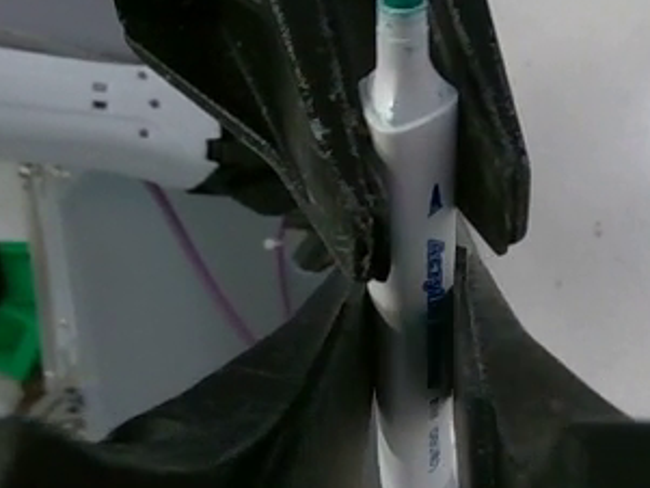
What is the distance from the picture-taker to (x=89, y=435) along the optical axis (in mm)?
896

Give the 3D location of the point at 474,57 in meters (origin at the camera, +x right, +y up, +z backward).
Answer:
(0.020, 0.025, -0.110)

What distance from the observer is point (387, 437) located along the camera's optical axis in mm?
147

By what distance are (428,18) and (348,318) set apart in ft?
0.137

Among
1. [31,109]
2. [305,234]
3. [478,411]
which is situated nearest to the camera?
[478,411]

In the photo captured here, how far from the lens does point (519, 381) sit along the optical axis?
0.290 ft

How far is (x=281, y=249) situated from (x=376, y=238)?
22.58 inches

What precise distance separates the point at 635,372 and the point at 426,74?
382 millimetres

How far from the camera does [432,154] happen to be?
0.108m

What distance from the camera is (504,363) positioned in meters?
0.094

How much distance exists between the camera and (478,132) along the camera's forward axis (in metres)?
0.114

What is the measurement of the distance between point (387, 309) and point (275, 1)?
4.8 cm

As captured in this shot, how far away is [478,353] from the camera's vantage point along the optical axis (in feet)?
0.319

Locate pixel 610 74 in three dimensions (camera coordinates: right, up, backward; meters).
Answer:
(0.164, 0.097, -0.467)

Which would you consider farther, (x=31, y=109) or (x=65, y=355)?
(x=65, y=355)

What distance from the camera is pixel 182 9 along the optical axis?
0.484 ft

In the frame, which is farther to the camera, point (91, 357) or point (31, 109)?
point (91, 357)

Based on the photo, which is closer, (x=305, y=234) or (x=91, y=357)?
(x=305, y=234)

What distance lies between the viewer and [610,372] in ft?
1.494

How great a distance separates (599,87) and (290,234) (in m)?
0.287

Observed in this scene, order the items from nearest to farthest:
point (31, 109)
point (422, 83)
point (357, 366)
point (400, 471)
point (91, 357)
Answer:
point (422, 83)
point (357, 366)
point (400, 471)
point (31, 109)
point (91, 357)

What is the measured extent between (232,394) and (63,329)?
0.927 meters

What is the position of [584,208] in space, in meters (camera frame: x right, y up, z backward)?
(0.149, 0.020, -0.475)
